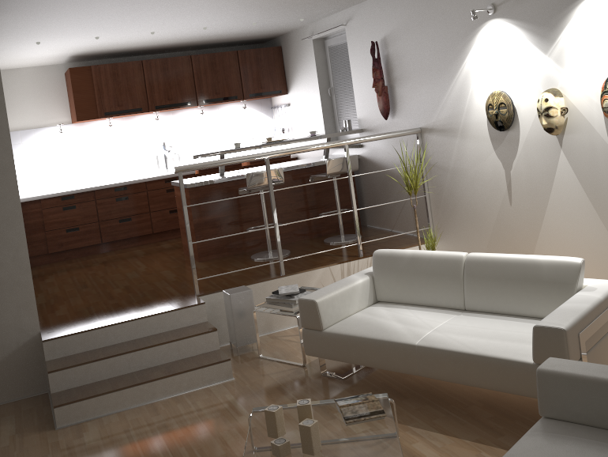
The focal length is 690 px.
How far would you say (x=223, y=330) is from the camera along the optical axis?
18.9 ft

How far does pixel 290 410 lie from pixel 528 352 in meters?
1.28

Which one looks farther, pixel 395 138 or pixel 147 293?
pixel 395 138

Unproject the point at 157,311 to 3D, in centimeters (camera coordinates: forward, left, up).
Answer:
(532, 111, -62)

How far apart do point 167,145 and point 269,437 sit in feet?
19.2

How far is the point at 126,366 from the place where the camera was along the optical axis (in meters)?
4.96

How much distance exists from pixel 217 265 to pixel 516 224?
2.78 metres

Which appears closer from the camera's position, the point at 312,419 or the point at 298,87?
the point at 312,419

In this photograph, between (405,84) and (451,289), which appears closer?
(451,289)

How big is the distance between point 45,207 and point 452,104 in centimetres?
476

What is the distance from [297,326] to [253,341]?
589mm

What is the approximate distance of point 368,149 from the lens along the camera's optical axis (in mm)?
7303

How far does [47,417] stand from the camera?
188 inches

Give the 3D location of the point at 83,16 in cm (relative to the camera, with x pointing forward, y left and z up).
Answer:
(532, 177, 169)

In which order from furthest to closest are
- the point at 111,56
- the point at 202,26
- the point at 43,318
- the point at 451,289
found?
the point at 111,56 → the point at 202,26 → the point at 43,318 → the point at 451,289

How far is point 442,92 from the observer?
19.4 feet

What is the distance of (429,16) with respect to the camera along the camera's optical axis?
5858mm

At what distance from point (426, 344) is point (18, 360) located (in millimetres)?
2985

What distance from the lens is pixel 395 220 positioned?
710 centimetres

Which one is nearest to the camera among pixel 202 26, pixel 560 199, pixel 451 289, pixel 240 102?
pixel 451 289

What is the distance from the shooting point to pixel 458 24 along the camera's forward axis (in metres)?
5.53

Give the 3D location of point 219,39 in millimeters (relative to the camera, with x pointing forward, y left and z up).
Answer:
(8154, 1027, 2288)

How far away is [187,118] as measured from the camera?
29.7ft
